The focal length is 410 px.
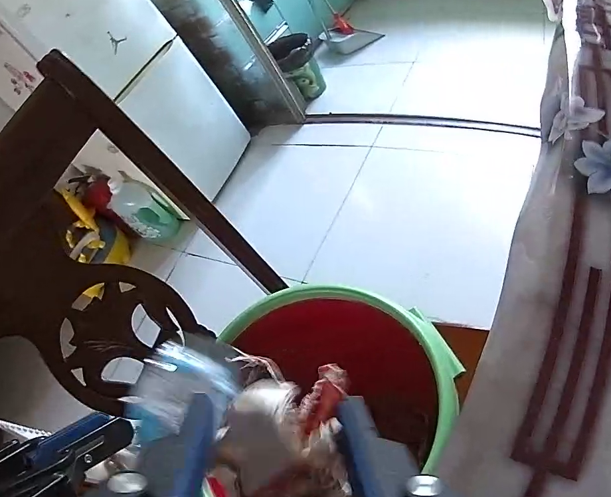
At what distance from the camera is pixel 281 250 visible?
137.7cm

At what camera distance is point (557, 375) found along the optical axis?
0.612 ft

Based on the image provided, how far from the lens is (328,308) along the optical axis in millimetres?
383

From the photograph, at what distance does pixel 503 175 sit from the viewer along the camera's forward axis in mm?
1180

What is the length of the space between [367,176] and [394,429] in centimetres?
111.4

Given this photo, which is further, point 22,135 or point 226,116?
point 226,116

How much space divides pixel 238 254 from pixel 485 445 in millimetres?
385

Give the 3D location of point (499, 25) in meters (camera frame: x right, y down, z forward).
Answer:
(0.973, -1.133, 1.664)

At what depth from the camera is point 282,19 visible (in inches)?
72.90

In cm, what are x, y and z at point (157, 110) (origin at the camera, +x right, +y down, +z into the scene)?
(-53.1, -52.4, 139.2)

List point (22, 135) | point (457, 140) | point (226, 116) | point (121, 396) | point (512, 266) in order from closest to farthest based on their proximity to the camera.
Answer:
point (512, 266), point (22, 135), point (121, 396), point (457, 140), point (226, 116)

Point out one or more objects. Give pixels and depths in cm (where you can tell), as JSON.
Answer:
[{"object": "crumpled brown paper wad", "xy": [283, 443]}, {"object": "bin", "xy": [442, 363], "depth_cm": 29.5}, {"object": "wrapper", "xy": [183, 383]}]

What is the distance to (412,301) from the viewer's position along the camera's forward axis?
42.54 inches

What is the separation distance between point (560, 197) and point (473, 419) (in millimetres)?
162

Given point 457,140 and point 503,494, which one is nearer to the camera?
point 503,494

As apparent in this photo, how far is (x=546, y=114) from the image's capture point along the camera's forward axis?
0.323 metres

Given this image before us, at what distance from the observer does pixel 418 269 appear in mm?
1127

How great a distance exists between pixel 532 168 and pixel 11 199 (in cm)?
131.8
